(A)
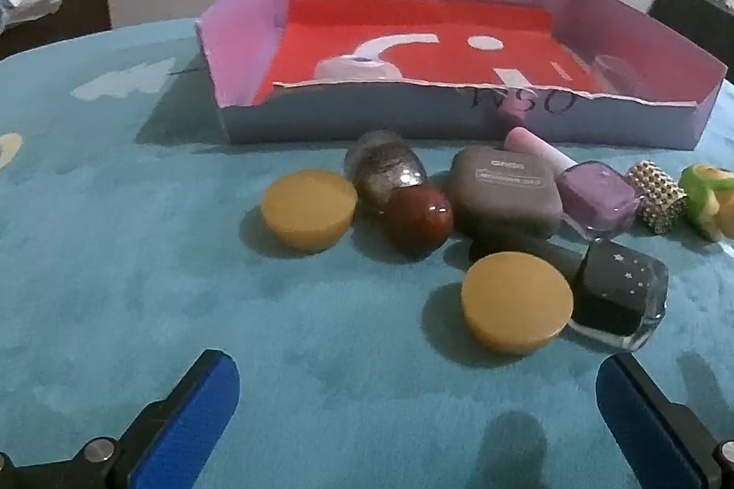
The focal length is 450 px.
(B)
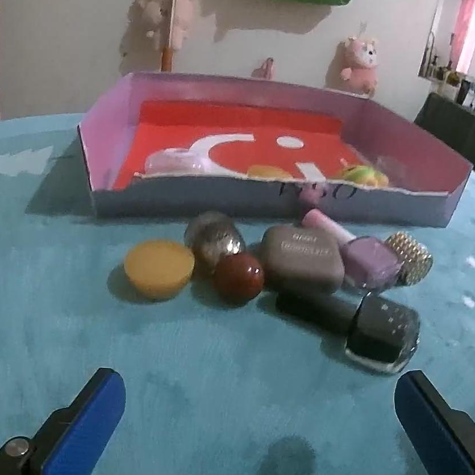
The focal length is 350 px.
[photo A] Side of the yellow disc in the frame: right.
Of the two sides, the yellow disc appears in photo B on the left.
